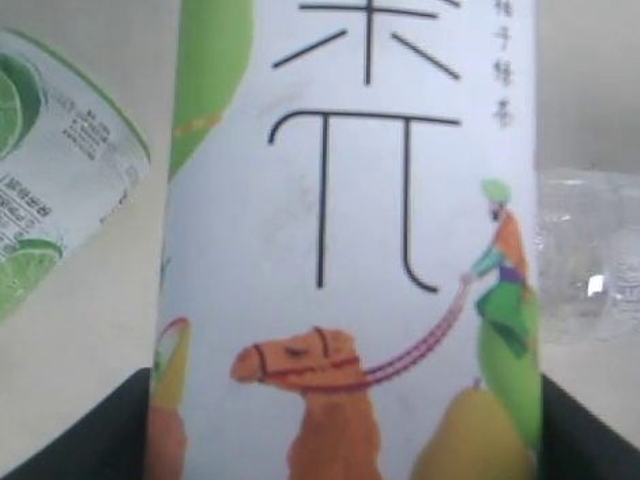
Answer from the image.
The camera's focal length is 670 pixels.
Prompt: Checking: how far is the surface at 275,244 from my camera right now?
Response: Somewhere near 9 cm.

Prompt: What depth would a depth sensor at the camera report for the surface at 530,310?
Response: That's 9 cm.

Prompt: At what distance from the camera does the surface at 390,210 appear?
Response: Roughly 9 cm.

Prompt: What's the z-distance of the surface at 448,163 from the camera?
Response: The camera is 9 cm from the surface at 448,163.

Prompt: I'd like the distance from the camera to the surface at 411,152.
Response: Roughly 9 cm from the viewpoint.

